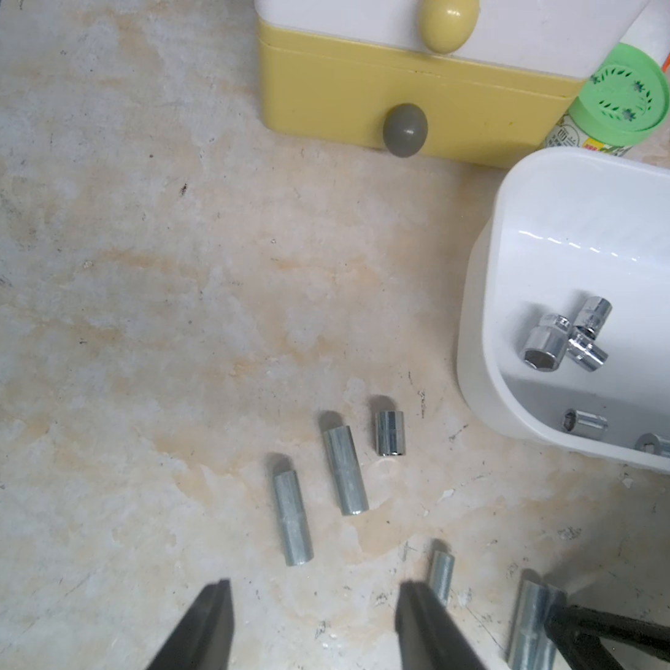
1. In a swap of the green-lidded jar and the thin socket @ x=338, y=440, is the green-lidded jar's trip across the image toward the right or left?
left
2. From the camera's view, the space between the thin socket and the green-lidded jar lies on which side of the green-lidded jar, right or left?
left
3. If you index the photo as a matrix with rows counted from the top, does the thin socket sit in an earlier row than the green-lidded jar?
no
